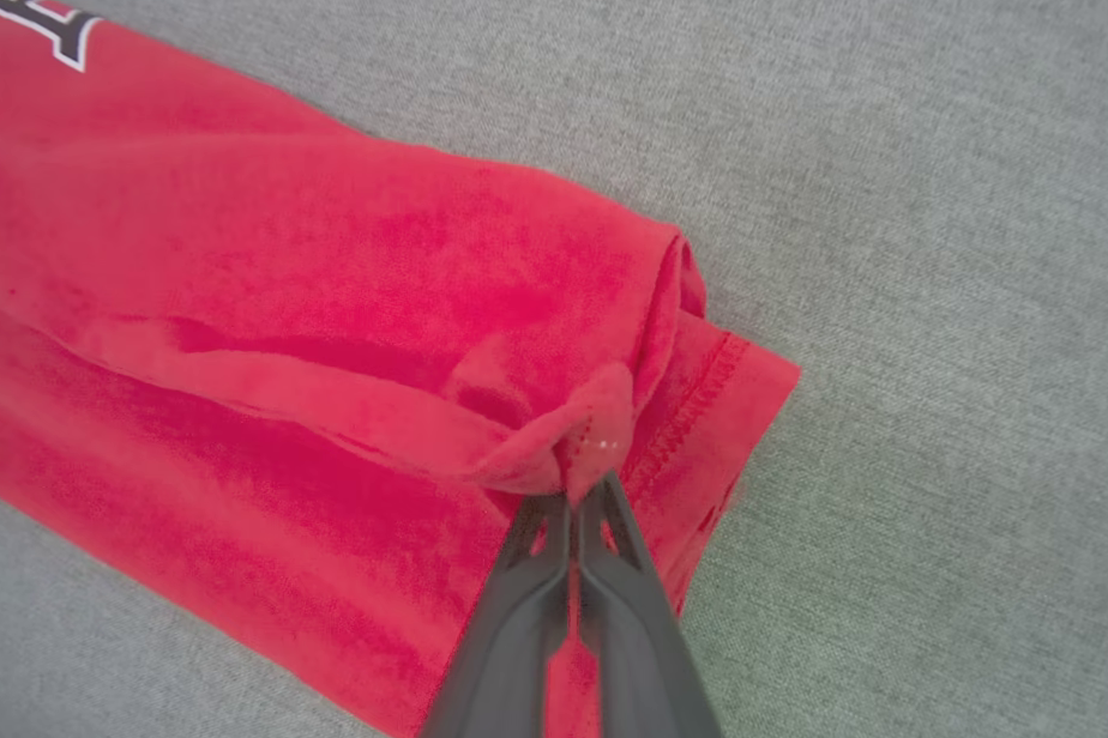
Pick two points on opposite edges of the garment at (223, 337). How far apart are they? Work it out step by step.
Real span ≈ 13.6 cm
Endpoints: (123, 571), (320, 113)
Span in pixels = √((320 − 123)² + (571 − 113)²) = 499 px
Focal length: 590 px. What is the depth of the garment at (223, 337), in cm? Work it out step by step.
Distance from the camera = focal length × real span / span in pixels = 590 × 13.6 / 499 = 16.1 cm
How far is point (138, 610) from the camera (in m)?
0.170
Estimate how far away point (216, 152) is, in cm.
15.4
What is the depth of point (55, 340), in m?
0.160
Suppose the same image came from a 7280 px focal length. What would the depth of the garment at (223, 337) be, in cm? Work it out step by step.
Distance from the camera = focal length × real span / span in pixels = 7280 × 13.6 / 499 = 198.4 cm
